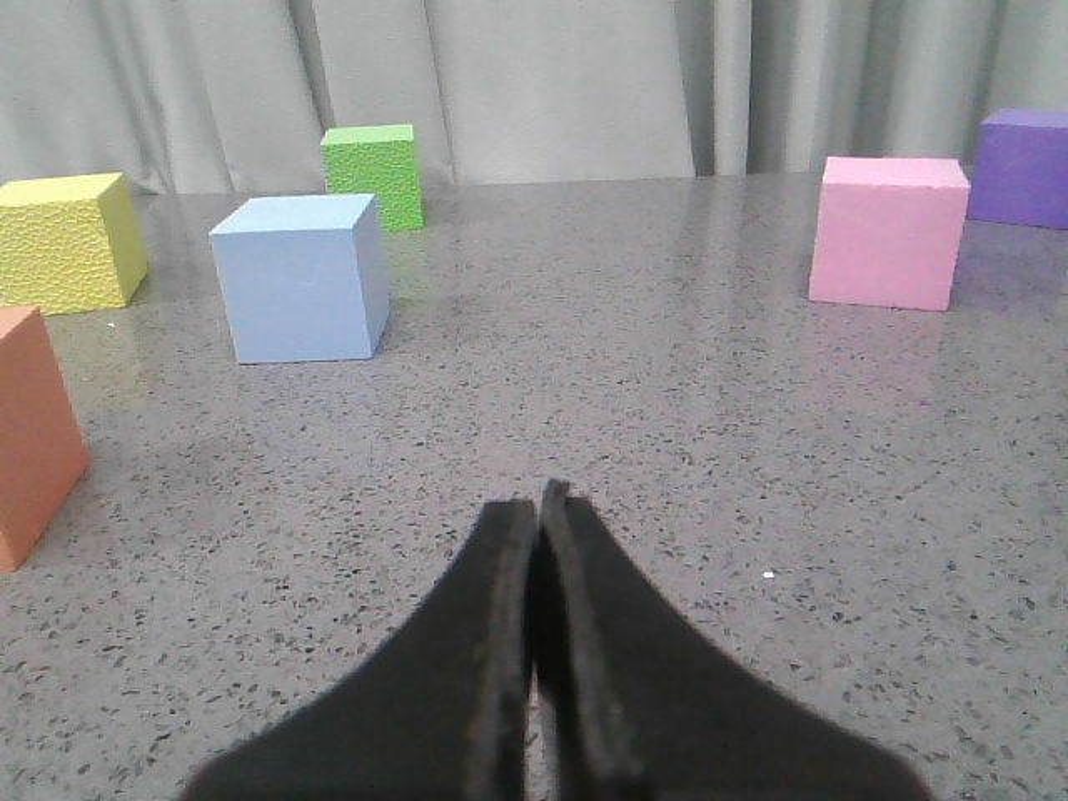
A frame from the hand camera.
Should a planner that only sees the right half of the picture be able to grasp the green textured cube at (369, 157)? No.
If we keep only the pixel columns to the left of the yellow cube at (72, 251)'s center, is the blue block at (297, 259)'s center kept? No.
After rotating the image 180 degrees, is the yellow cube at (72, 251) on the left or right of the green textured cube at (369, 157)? Right.
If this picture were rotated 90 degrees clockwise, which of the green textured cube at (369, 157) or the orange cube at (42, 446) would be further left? The orange cube.
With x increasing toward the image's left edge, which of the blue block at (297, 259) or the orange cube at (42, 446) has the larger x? The orange cube.
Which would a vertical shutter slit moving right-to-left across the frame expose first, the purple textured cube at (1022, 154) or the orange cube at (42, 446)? The purple textured cube.
